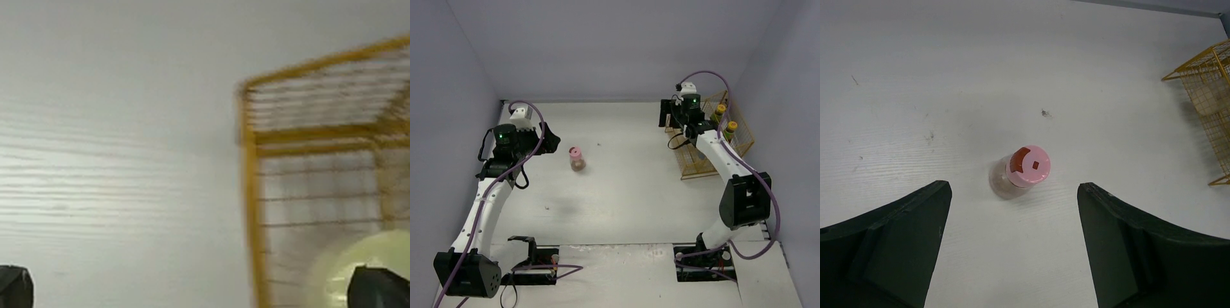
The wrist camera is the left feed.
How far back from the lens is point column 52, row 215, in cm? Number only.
34.3
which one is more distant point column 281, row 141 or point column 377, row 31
point column 377, row 31
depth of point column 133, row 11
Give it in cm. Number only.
37.2
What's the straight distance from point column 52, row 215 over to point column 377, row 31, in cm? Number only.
21.9
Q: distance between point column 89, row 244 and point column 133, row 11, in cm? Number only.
14.4
